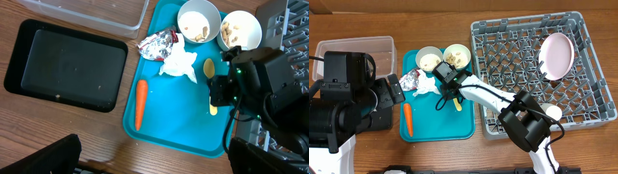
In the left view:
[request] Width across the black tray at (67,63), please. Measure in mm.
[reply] roughly 273 mm
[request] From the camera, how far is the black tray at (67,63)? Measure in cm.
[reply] It's 42.0 cm away.
